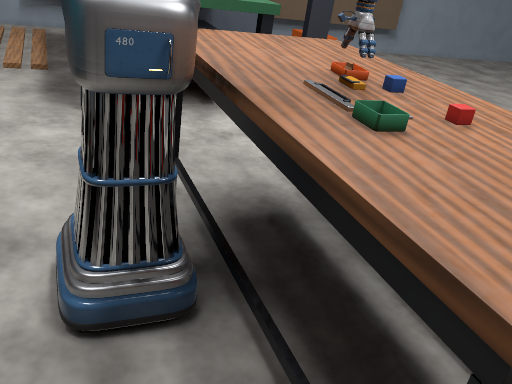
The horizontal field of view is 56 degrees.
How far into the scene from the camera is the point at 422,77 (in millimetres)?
1976

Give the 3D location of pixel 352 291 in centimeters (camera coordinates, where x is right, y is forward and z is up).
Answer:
(40.7, 202.4, -42.0)

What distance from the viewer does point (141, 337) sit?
5.339ft

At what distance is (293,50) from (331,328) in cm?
118.9

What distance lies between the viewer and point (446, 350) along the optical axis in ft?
5.842

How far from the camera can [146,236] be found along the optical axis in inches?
62.56

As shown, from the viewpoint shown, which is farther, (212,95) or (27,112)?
(27,112)

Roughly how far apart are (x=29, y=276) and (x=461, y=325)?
162.0cm

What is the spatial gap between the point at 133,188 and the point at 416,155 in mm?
868

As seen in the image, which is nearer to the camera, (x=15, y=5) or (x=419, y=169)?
(x=419, y=169)

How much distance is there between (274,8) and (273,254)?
2264mm

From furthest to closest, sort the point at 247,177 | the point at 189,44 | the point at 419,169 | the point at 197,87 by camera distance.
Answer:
the point at 197,87 → the point at 247,177 → the point at 189,44 → the point at 419,169

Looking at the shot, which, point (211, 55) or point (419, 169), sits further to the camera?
point (211, 55)

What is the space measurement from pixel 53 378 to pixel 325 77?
1.320 m

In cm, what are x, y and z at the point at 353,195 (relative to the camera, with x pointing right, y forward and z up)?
(18.1, 88.8, -0.6)

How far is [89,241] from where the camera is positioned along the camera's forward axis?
1.558 m

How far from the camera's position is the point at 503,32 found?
350.41 inches

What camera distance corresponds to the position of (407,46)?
8262 millimetres

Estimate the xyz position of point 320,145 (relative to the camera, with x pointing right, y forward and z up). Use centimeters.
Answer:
(14.4, 107.1, 10.4)

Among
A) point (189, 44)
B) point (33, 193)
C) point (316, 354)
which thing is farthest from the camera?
point (33, 193)

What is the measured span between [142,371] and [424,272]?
3.547 ft

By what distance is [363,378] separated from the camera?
5.258 ft

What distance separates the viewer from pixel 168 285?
1635 mm
